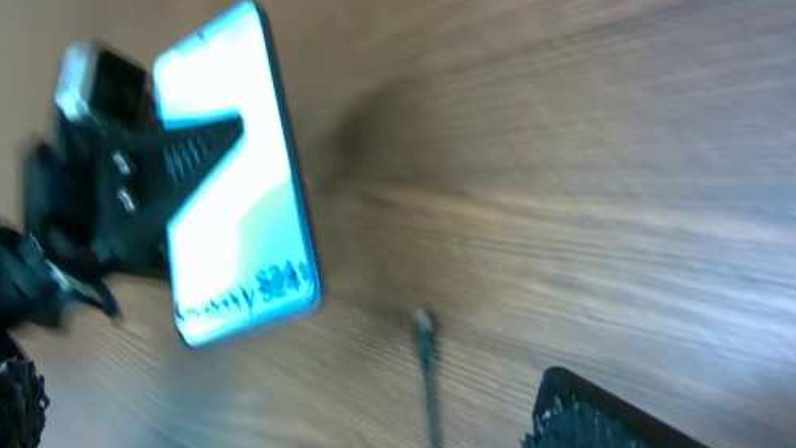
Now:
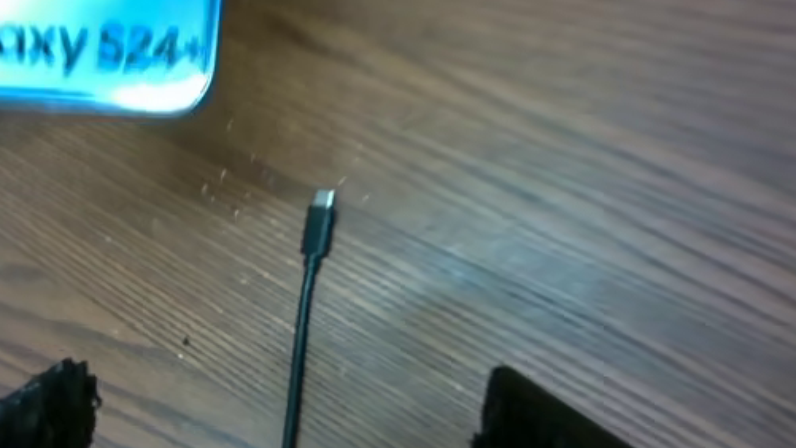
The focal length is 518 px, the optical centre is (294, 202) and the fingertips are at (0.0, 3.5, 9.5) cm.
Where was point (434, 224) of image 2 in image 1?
[505, 320]
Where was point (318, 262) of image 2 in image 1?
[427, 362]
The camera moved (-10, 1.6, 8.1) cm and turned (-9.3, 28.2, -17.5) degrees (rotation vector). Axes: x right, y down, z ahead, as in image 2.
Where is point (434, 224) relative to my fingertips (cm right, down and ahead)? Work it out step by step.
In image 1: (505, 320)
Lens distortion: small
Corrected for the turn = (505, 320) rotated by (9.3, -28.2, 17.5) degrees = (212, 245)
Parallax in x = 212 − 434 = -222 px
Pixels from centre = 212 − 294 = -82 px
Depth = (focal length × move right − pixels from centre × move ahead) ÷ parallax = (518 × (-10) − (-82) × 8.1) ÷ (-222) = (-5180 − (-664.2)) ÷ (-222) = -4515.8 ÷ (-222) = 20.3 cm
Right of the camera = (x − centre x) × depth ÷ focal length = (434 − 294) × 20.3 ÷ 518 = 5.5 cm
Down from the camera = (y − centre y) × depth ÷ focal length = (224 − 202) × 20.3 ÷ 518 = 0.9 cm
From the fingertips = (right, down, depth) − fingertips = (5.5, 0.9, 20.3) − (0.0, 3.5, 9.5) = (5.5, -2.6, 10.8) cm
Between the fingers? no
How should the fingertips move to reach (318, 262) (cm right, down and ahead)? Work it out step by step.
In image 1: (427, 362)
Lens distortion: small
Corrected for the turn = (427, 362) rotated by (9.3, -28.2, 17.5) degrees = (129, 268)
Parallax in x = 129 − 318 = -189 px
Pixels from centre = 129 − 294 = -165 px
Depth = (focal length × move right − pixels from centre × move ahead) ÷ parallax = (518 × (-10) − (-165) × 8.1) ÷ (-189) = (-5180 − (-1336.5)) ÷ (-189) = -3843.5 ÷ (-189) = 20.3 cm
Right of the camera = (x − centre x) × depth ÷ focal length = (318 − 294) × 20.3 ÷ 518 = 0.9 cm
Down from the camera = (y − centre y) × depth ÷ focal length = (262 − 202) × 20.3 ÷ 518 = 2.4 cm
From the fingertips = (right, down, depth) − fingertips = (0.9, 2.4, 20.3) − (0.0, 3.5, 9.5) = (0.9, -1.1, 10.8) cm
Between the fingers? no
